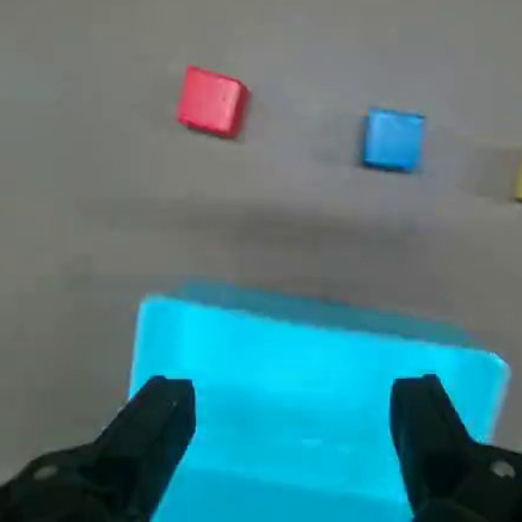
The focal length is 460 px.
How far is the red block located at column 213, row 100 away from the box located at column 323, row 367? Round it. approx. 30 cm
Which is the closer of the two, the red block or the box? the red block
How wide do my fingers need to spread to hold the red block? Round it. approx. 6 cm
